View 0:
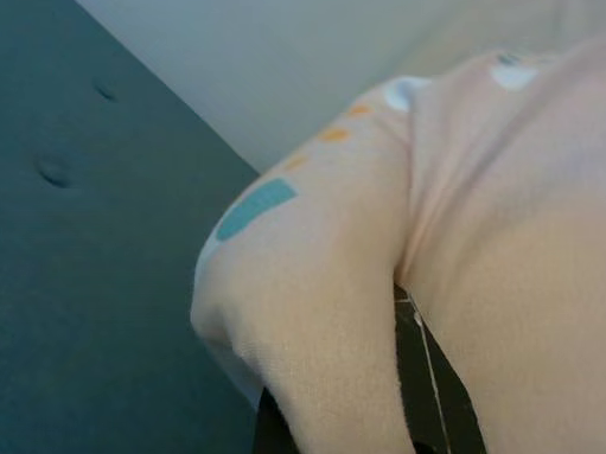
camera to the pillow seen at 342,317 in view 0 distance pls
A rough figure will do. 7 cm.
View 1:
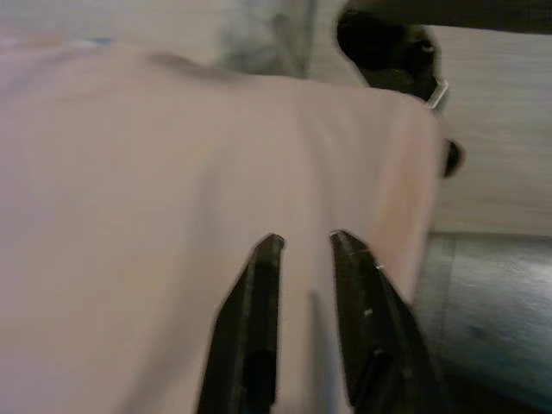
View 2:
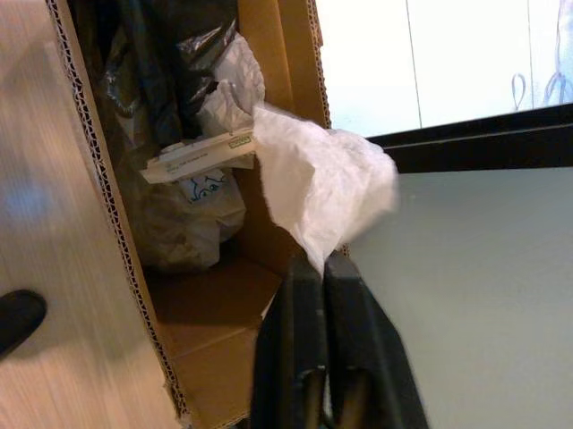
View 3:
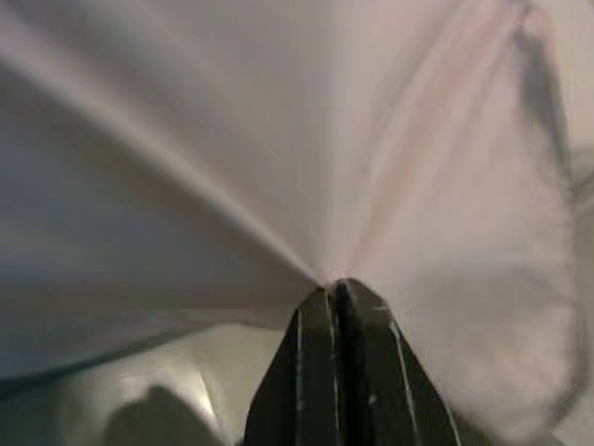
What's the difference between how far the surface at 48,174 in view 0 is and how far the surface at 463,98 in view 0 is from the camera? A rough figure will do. 19 cm.
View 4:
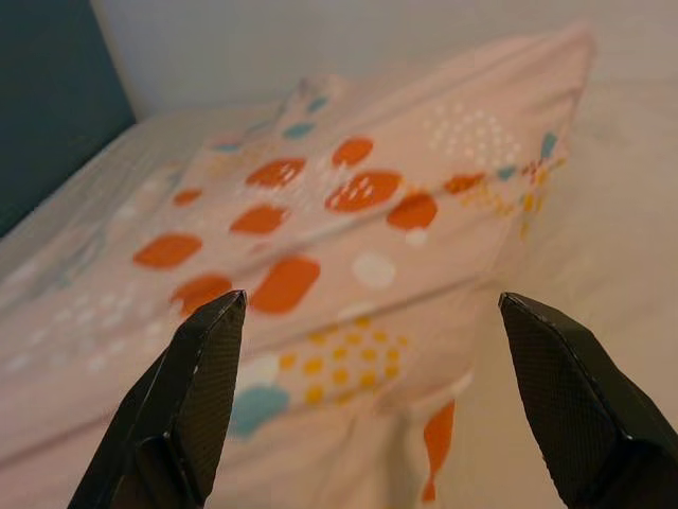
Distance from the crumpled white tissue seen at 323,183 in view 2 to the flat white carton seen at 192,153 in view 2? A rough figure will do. 28 cm.
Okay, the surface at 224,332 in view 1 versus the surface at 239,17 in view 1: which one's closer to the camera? The surface at 224,332 in view 1.
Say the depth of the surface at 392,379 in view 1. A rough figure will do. 7 cm.
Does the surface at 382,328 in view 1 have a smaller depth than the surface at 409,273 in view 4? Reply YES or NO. YES.
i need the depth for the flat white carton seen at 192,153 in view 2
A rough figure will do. 35 cm.
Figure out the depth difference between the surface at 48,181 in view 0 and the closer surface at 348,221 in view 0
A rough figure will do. 22 cm.
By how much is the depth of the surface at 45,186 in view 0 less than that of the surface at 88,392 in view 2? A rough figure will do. 27 cm.
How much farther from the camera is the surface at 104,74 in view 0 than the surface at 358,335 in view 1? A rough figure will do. 42 cm.
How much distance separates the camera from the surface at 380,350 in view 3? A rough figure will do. 8 cm.
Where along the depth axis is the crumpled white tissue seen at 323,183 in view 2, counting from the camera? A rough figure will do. 10 cm.
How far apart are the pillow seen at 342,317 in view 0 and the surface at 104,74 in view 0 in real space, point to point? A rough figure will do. 50 cm.
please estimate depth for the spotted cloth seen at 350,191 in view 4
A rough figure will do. 25 cm.
